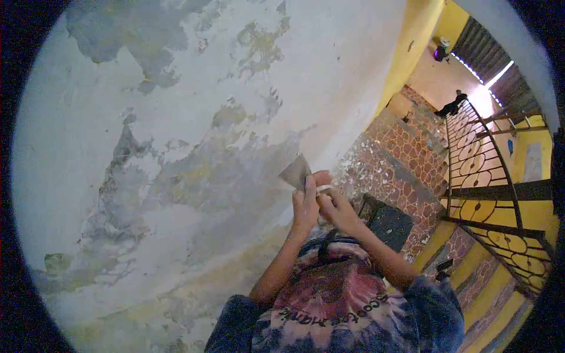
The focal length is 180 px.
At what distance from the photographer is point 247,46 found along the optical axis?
0.139 meters

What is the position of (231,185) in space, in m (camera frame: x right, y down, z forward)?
(-0.105, 0.021, 0.316)

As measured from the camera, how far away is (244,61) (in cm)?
15.1

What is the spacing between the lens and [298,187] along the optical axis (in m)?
0.357

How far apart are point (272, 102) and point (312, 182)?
0.588 ft

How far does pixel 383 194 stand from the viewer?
1.276m

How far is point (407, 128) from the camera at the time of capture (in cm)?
172.7

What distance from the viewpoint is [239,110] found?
20.2 centimetres

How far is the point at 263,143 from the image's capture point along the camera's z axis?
1.008ft

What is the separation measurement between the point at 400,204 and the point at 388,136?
0.674 m

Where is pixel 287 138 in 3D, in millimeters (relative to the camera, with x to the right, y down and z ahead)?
(-3, -74, 373)

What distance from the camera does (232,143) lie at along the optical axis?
0.238 meters

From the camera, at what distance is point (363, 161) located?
1.349 m

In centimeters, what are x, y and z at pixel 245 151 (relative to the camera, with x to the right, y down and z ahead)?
(-6.9, -3.5, 27.8)
